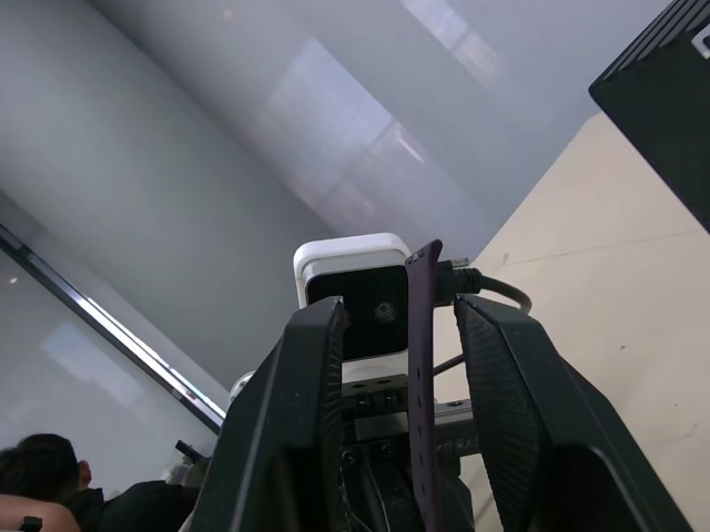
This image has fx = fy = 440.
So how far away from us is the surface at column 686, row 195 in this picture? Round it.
17cm
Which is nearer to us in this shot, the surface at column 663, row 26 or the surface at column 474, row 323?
the surface at column 474, row 323
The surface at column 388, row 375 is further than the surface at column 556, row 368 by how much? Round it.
11cm
